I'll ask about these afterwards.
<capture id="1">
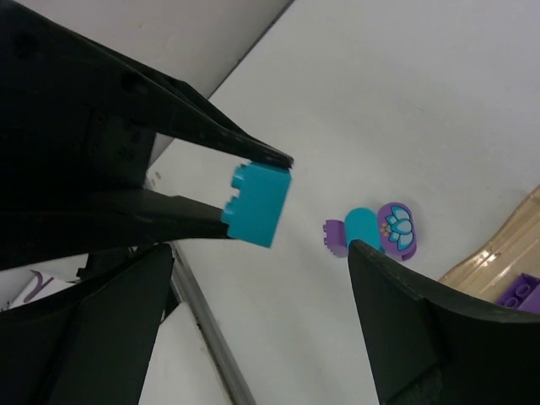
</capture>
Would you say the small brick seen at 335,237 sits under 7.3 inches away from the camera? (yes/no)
No

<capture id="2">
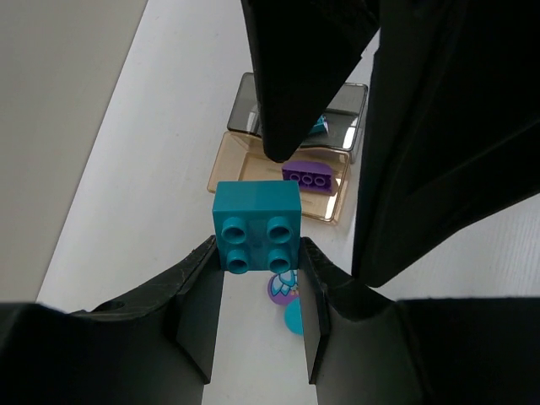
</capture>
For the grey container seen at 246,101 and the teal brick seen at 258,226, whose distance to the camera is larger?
When the grey container seen at 246,101 and the teal brick seen at 258,226 are compared by camera distance, the farther is the grey container.

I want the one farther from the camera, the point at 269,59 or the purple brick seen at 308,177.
Of the pair the point at 269,59 and the purple brick seen at 308,177, the one farther out is the purple brick seen at 308,177.

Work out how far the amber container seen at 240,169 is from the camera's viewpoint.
The camera is separated from the amber container seen at 240,169 by 18.3 inches.

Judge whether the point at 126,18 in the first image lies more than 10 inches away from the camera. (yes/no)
Yes

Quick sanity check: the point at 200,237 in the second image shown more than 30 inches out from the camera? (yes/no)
No

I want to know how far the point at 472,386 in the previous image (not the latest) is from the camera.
The estimated depth of the point at 472,386 in the previous image (not the latest) from the camera is 2.4 inches.

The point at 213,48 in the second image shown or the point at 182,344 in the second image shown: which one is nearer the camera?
The nearer to the camera, of the point at 213,48 in the second image shown and the point at 182,344 in the second image shown, is the point at 182,344 in the second image shown.

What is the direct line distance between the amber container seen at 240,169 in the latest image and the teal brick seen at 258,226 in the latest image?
Measured point to point, the amber container seen at 240,169 in the latest image and the teal brick seen at 258,226 in the latest image are 13.9 inches apart.

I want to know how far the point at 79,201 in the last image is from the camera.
The camera sees the point at 79,201 in the last image at a depth of 21.6 inches.

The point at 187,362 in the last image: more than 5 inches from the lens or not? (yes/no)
No

